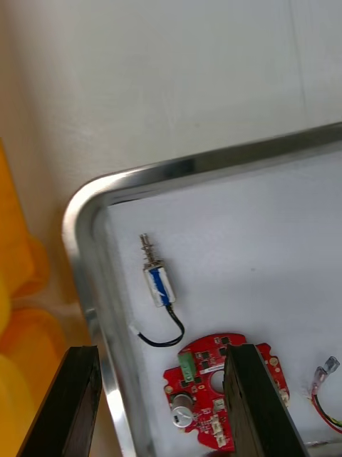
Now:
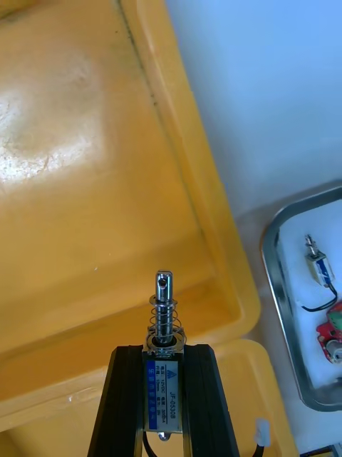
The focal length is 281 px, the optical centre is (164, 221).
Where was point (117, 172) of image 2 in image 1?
out of view
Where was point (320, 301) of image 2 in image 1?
[167, 334]
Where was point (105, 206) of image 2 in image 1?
out of view
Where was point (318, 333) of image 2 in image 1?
[166, 382]
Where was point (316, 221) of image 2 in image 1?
[156, 218]
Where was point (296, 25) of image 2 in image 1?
out of view
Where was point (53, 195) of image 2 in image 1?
out of view
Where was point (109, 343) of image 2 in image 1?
out of view
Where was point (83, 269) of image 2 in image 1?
out of view
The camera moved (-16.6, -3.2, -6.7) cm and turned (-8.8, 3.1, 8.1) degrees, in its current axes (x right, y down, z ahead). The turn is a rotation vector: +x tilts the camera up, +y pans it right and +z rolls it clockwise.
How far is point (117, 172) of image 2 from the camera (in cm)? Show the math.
Match in image 1: out of view, so can't triangulate
Depth by eye ≈ 24.8 cm
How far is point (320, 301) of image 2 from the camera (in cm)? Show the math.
Match in image 1: (167, 334)
Lens distortion: small
Corrected for the turn = (167, 334) rotated by (8.8, -3.1, -8.1) degrees = (164, 286)
Shift in x = 164 − 320 = -156 px
Pixels from centre = 164 − 164 = 0 px
Depth = (focal length × move right − pixels from centre × move ahead) ÷ shift = (281 × (-16.6) − 0 × (-6.7)) ÷ (-156) = (-4664.6 − 0) ÷ (-156) = -4664.6 ÷ (-156) = 29.9 cm
